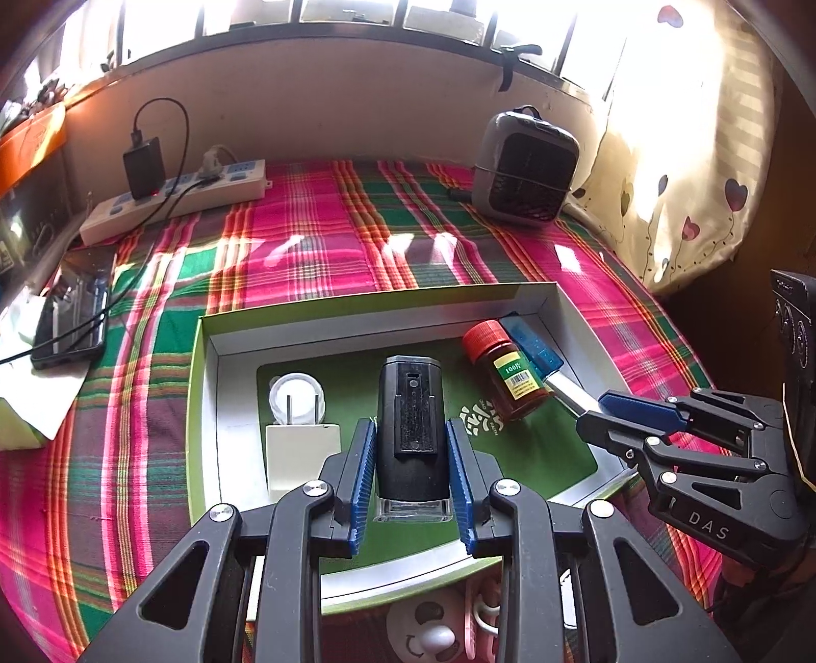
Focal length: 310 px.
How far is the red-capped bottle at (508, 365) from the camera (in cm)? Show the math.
Actual size ≈ 3.0 cm
Opposite edges: (481, 382), (525, 355)
Apparent size = sqrt((525 - 481)^2 + (382 - 355)^2) = 52 px
Depth = focal length * actual size / apparent size = 310 * 3.0 / 52 = 17.9 cm
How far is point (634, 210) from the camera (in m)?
0.418
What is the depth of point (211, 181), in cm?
26.7
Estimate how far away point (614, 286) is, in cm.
31.6
